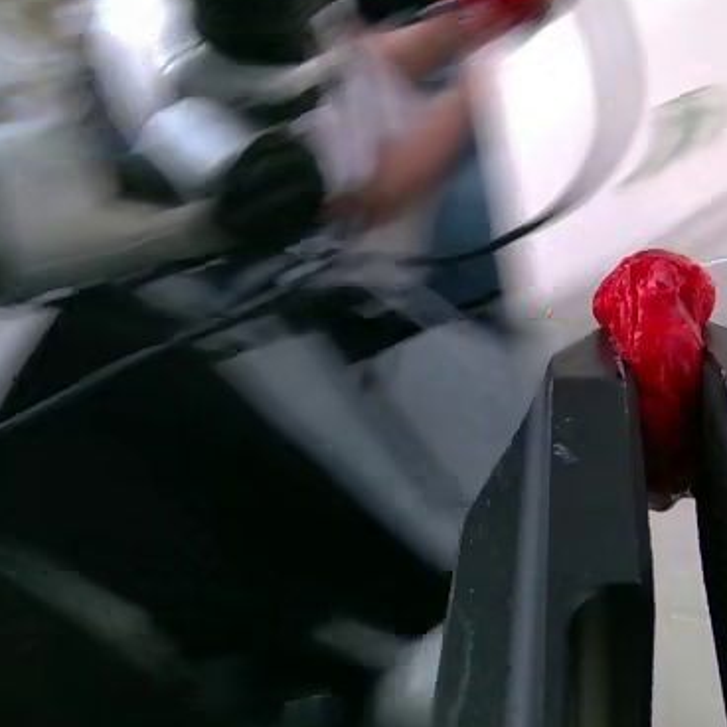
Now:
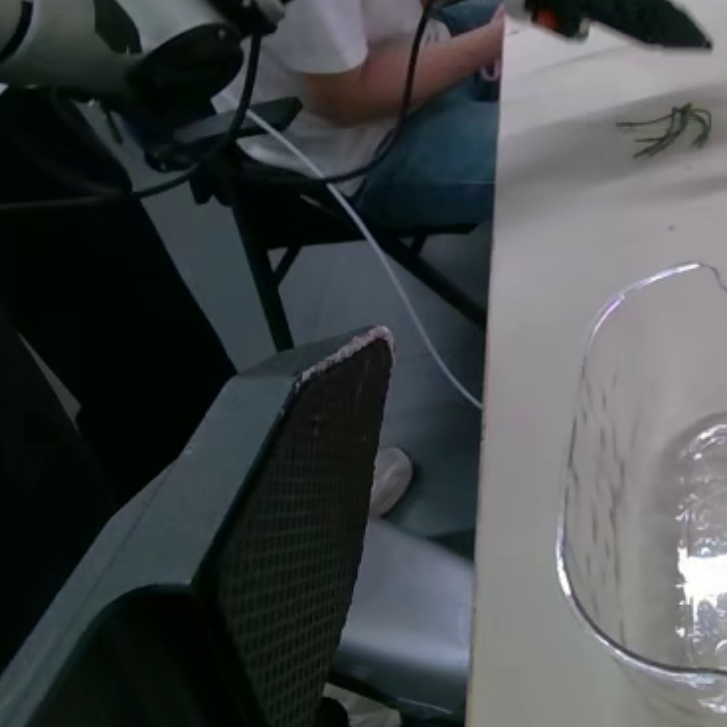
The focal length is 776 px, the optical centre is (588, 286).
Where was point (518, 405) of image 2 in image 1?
hidden
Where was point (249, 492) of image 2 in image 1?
on the gripper
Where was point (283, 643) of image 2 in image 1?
on the gripper
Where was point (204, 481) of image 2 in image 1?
on the gripper
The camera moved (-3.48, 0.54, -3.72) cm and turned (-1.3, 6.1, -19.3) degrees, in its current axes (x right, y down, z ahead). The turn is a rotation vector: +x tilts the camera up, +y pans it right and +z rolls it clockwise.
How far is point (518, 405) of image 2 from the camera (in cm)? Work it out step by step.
Match in image 1: hidden, so can't triangulate
Depth: about 35.7 cm
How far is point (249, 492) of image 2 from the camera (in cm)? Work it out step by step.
Match in image 1: it moves with the camera, so can't triangulate
Depth: about 6.1 cm
